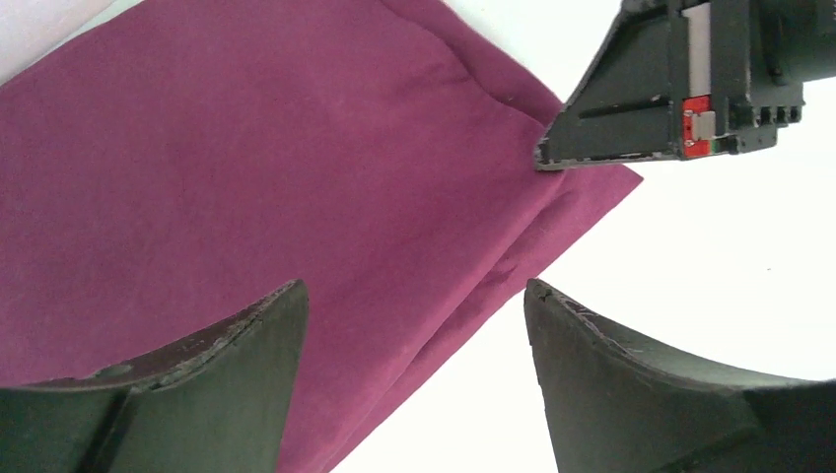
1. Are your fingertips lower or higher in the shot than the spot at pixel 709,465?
higher
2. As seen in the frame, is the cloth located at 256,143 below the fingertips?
no
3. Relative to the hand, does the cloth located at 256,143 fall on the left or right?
left
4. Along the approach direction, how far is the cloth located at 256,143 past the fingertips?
approximately 12.9 centimetres
